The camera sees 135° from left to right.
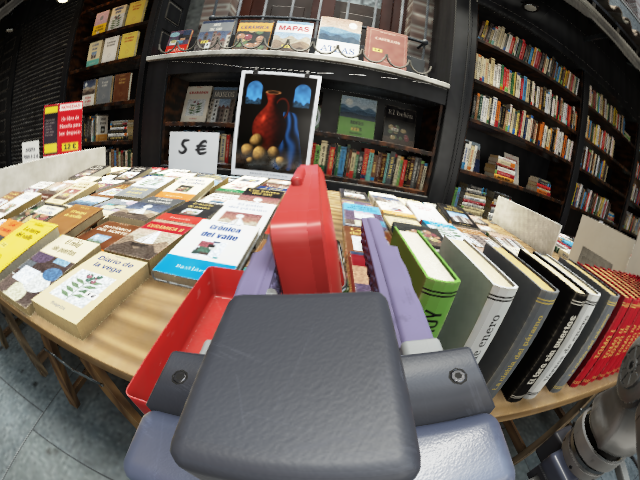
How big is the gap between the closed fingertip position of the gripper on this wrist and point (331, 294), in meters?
0.119

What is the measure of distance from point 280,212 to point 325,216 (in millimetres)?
22

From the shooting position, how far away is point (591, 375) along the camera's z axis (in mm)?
243

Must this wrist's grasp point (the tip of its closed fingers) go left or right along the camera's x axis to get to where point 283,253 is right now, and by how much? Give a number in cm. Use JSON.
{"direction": "left", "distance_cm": 2.0}

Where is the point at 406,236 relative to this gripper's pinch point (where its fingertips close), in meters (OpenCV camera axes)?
(0.090, 0.001, 0.116)

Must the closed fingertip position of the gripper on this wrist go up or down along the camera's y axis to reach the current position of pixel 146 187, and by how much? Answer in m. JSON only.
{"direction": "up", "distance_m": 0.182}

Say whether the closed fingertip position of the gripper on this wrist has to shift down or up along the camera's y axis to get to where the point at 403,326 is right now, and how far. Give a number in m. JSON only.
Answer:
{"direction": "down", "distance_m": 0.033}

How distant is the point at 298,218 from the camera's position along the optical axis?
119mm

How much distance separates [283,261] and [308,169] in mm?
192

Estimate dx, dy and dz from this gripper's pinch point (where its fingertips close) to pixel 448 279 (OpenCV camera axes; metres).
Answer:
(0.098, 0.037, 0.030)

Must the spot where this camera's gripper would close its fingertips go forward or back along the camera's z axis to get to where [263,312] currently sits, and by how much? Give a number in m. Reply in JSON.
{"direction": "back", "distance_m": 0.122}

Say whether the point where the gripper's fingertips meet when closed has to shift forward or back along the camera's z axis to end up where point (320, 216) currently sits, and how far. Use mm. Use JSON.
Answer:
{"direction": "back", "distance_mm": 48}

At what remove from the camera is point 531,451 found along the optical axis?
0.585 m

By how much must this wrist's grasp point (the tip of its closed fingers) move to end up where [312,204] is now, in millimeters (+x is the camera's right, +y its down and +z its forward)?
(-8, -13, -27)

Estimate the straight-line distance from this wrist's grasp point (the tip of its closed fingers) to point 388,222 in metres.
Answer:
0.738

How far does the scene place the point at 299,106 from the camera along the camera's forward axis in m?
1.509

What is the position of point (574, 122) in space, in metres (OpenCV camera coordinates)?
(2.305, -1.064, 1.519)

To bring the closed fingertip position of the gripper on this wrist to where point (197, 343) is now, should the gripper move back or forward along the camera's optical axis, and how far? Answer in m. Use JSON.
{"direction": "forward", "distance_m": 0.134}

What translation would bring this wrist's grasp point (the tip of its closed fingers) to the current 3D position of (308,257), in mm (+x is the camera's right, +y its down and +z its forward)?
(-9, 13, -51)
